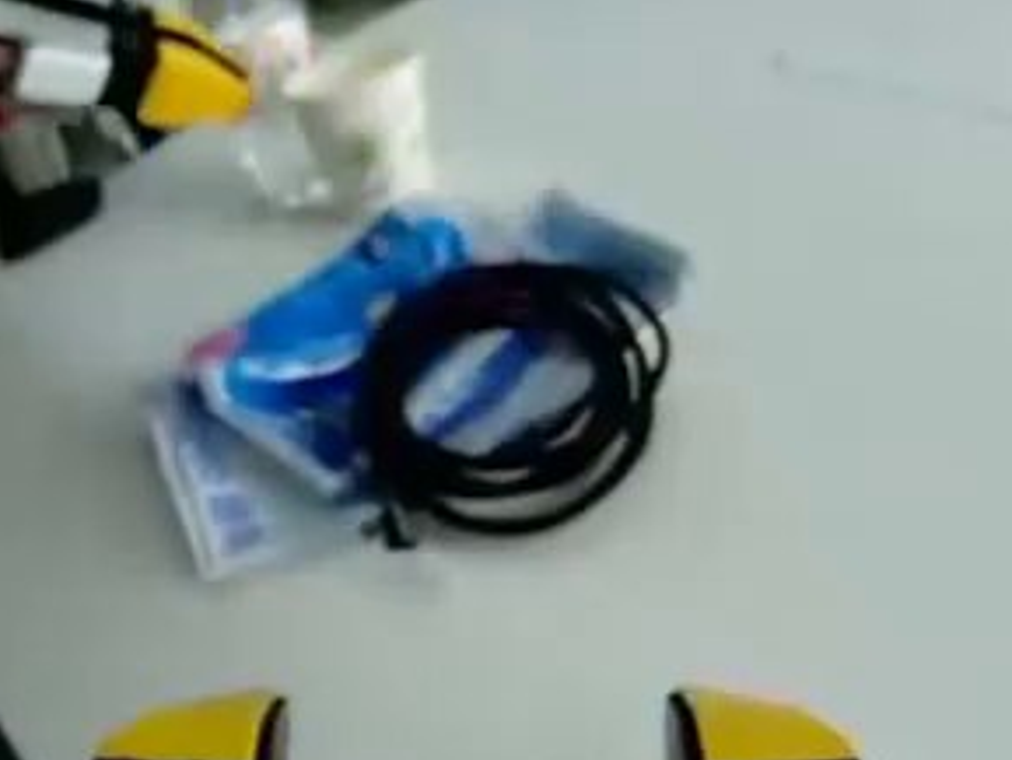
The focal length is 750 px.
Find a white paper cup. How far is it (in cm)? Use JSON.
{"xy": [358, 106], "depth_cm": 34.6}
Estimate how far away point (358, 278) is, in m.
0.32
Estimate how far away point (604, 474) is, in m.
0.22
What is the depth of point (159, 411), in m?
0.27
